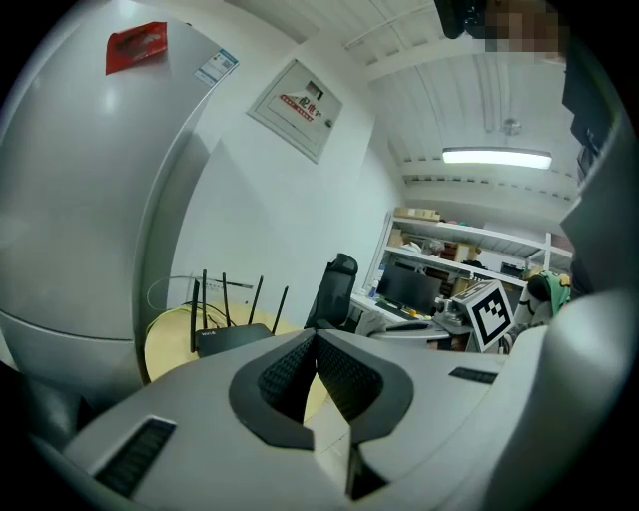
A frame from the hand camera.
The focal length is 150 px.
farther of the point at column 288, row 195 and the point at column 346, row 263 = the point at column 346, row 263
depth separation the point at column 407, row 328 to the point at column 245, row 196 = 44.7 cm
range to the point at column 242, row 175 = 61.3 cm
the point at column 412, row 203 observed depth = 264.6 cm
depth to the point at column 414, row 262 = 231.8 cm
